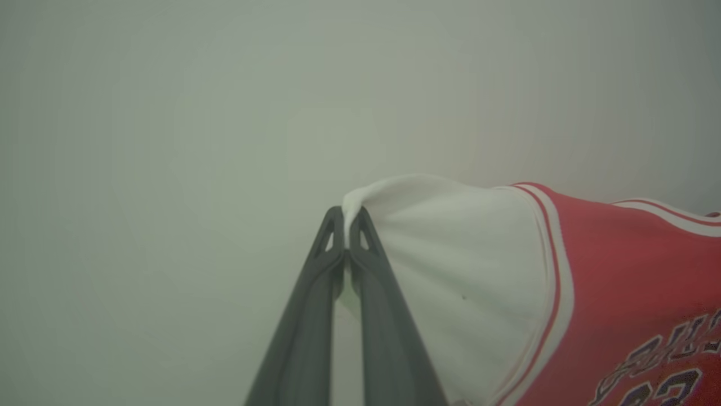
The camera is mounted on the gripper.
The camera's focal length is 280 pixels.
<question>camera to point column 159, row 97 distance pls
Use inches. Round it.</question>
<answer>That's 11 inches.</answer>
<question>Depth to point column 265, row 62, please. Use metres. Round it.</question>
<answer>Close to 0.28 metres.</answer>
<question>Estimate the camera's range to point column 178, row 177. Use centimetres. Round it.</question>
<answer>It's roughly 28 centimetres from the lens.</answer>
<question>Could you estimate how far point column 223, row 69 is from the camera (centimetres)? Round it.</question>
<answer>Approximately 27 centimetres.</answer>
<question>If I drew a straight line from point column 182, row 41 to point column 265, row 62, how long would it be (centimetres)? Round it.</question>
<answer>Roughly 8 centimetres in a straight line.</answer>
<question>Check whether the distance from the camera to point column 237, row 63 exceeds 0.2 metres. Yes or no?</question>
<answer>yes</answer>
